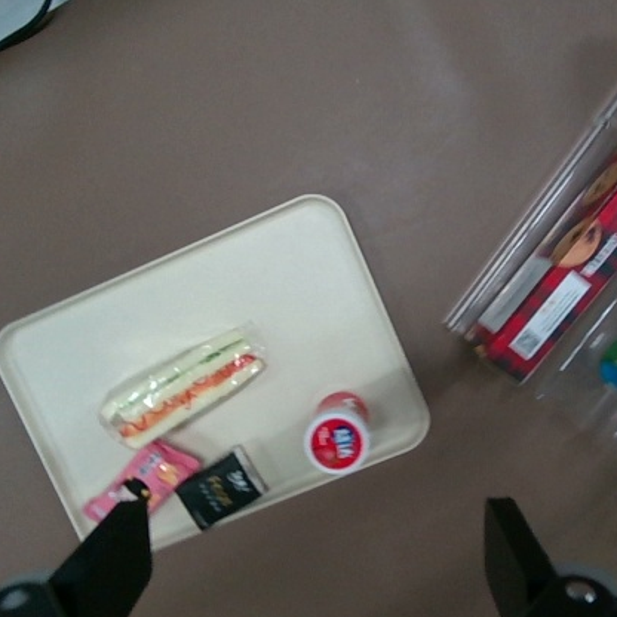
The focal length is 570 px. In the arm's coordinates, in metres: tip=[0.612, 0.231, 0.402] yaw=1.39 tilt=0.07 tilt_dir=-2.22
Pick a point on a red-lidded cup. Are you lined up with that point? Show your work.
Red-lidded cup: pixel (338, 435)
Going straight down, the gripper lands at: (377, 322)
Gap right in the image ≈ -0.031 m
Gap up in the image ≈ -0.086 m
Image right, in the arm's axes = (cos(yaw), sin(yaw)) = (cos(1.39), sin(1.39)) = (0.180, 0.984)
Image up, in the arm's axes = (-sin(yaw), cos(yaw)) = (-0.984, 0.180)
Move = gap right * image right + gap up * image up = -0.031 * (0.180, 0.984) + (-0.086) * (-0.984, 0.180) = (0.079, -0.046) m
New position = tip + move = (0.612, 0.231) + (0.079, -0.046) = (0.691, 0.185) m
Length of the move = sqrt(0.079^2 + (-0.046)^2) = 0.091 m
Lined up (within 0.02 m)? 0.091 >= 0.02, so no
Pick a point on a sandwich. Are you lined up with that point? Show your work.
Sandwich: pixel (187, 386)
Going straight down, the gripper lands at: (377, 322)
Gap right in the image ≈ -0.169 m
Gap up in the image ≈ -0.048 m
Image right, in the arm's axes = (cos(yaw), sin(yaw)) = (cos(1.39), sin(1.39)) = (0.180, 0.984)
Image up, in the arm's axes = (-sin(yaw), cos(yaw)) = (-0.984, 0.180)
Move = gap right * image right + gap up * image up = -0.169 * (0.180, 0.984) + (-0.048) * (-0.984, 0.180) = (0.017, -0.175) m
New position = tip + move = (0.612, 0.231) + (0.017, -0.175) = (0.629, 0.056) m
Length of the move = sqrt(0.017^2 + (-0.175)^2) = 0.176 m
Lined up (within 0.02 m)? 0.176 >= 0.02, so no
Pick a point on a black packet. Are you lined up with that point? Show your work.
Black packet: pixel (223, 488)
Going straight down, the gripper lands at: (377, 322)
Gap right in the image ≈ -0.150 m
Gap up in the image ≈ -0.156 m
Image right, in the arm's axes = (cos(yaw), sin(yaw)) = (cos(1.39), sin(1.39)) = (0.180, 0.984)
Image up, in the arm's axes = (-sin(yaw), cos(yaw)) = (-0.984, 0.180)
Move = gap right * image right + gap up * image up = -0.150 * (0.180, 0.984) + (-0.156) * (-0.984, 0.180) = (0.127, -0.176) m
New position = tip + move = (0.612, 0.231) + (0.127, -0.176) = (0.739, 0.055) m
Length of the move = sqrt(0.127^2 + (-0.176)^2) = 0.217 m
Lined up (within 0.02 m)? 0.217 >= 0.02, so no
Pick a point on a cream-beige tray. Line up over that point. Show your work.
Cream-beige tray: pixel (294, 279)
Going straight down, the gripper lands at: (377, 322)
Gap right in the image ≈ -0.079 m
Gap up in the image ≈ 0.043 m
Image right, in the arm's axes = (cos(yaw), sin(yaw)) = (cos(1.39), sin(1.39)) = (0.180, 0.984)
Image up, in the arm's axes = (-sin(yaw), cos(yaw)) = (-0.984, 0.180)
Move = gap right * image right + gap up * image up = -0.079 * (0.180, 0.984) + 0.043 * (-0.984, 0.180) = (-0.057, -0.070) m
New position = tip + move = (0.612, 0.231) + (-0.057, -0.070) = (0.555, 0.161) m
Length of the move = sqrt((-0.057)^2 + (-0.070)^2) = 0.090 m
Lined up before moving (within 0.02 m)? 0.090 >= 0.02, so no
